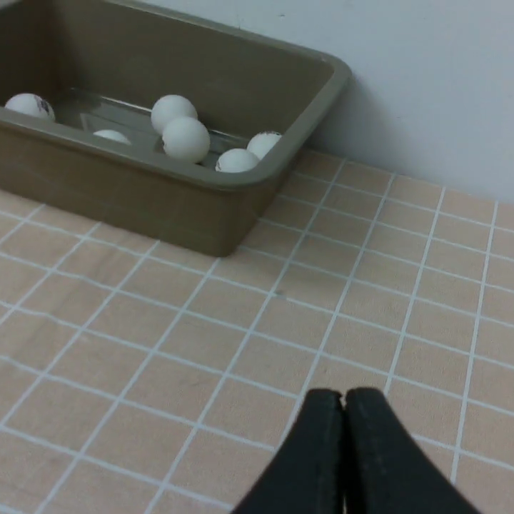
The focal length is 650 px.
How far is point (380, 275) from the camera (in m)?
0.484
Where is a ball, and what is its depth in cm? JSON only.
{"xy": [185, 136], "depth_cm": 53.3}
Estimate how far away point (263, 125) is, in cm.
59.3
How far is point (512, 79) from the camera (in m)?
0.522
